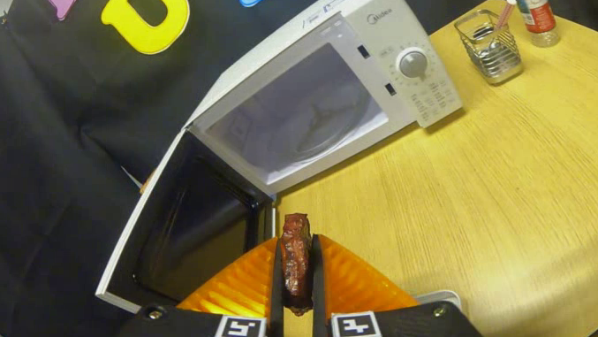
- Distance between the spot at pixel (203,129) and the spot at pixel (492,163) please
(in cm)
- Roughly 42.1 cm
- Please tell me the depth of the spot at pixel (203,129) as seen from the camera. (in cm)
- Roughly 43.8 cm
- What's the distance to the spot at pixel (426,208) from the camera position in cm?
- Roughly 33.7 cm
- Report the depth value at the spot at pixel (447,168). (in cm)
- Roughly 34.9 cm
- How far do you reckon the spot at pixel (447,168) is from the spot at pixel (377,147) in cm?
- Roughly 13.9 cm
